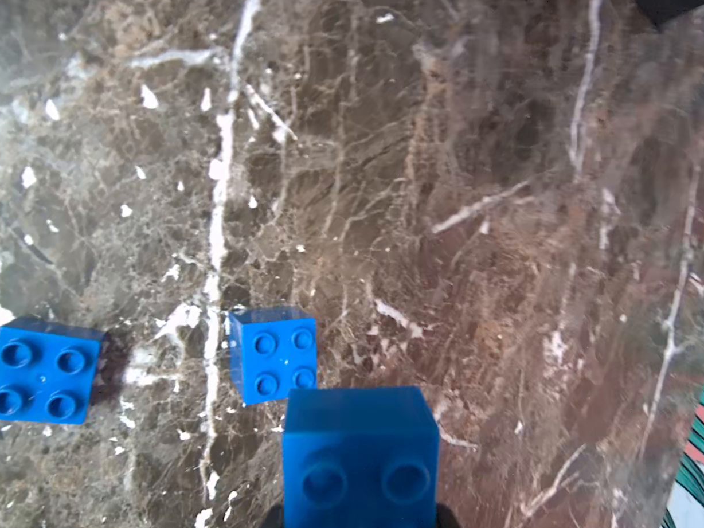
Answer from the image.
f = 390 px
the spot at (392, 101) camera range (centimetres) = 22.0
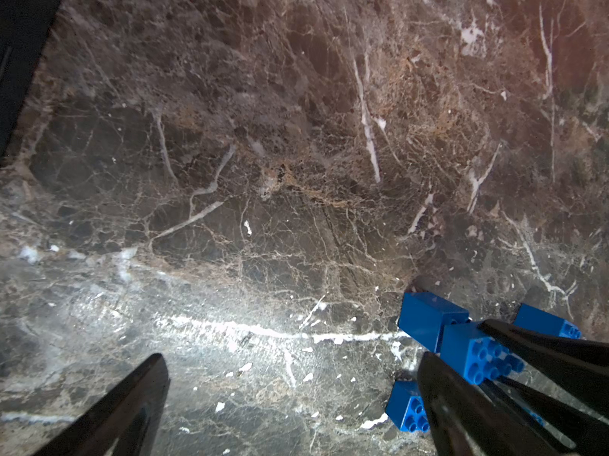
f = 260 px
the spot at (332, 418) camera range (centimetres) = 22.7
